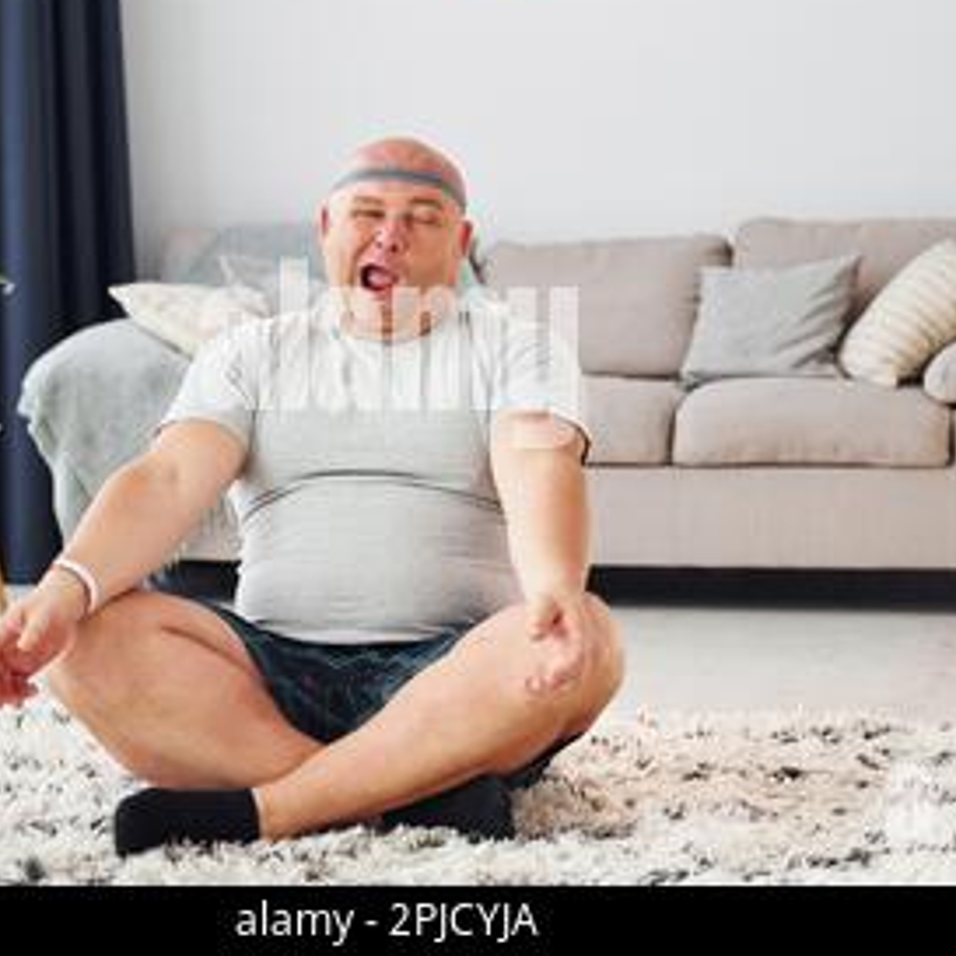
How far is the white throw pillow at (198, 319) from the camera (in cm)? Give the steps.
Endpoints: (112, 298), (268, 306)
Physical size ≈ 34.1 cm
Size in pixels = √((268 - 112)² + (306 - 298)²) = 156 px
Focal length ≈ 2390 px
Distance from the camera = focal length × physical size / size in pixels = 2390 × 34.1 / 156 = 522.4 cm
